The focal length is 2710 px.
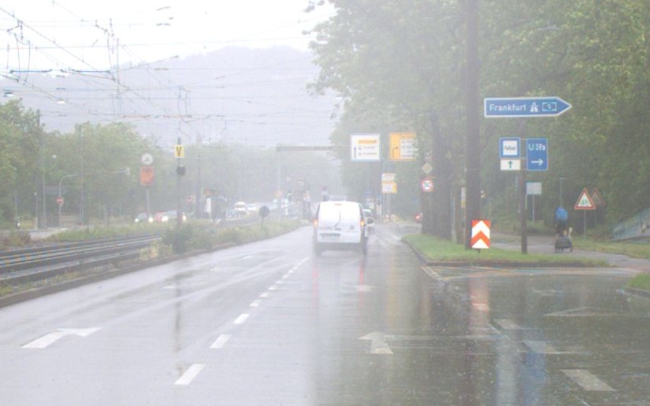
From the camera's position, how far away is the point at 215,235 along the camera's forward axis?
7940cm

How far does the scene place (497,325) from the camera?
74043 mm

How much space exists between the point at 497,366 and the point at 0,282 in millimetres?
36261

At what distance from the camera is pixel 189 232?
261 ft

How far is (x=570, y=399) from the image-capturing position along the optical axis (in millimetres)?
77358

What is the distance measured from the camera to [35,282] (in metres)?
42.0

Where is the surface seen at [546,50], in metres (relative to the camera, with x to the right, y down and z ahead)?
(6.33, -4.32, 77.39)

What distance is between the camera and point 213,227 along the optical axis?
79.4m

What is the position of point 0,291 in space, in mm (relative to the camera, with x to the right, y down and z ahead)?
(-4581, 1242, 38266)

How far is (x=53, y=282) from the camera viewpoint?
149 ft

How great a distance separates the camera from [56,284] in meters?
45.5

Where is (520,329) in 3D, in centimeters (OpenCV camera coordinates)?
(559, 362, 7751)

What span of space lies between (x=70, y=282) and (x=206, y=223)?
3331 centimetres

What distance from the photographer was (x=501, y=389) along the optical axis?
254 feet
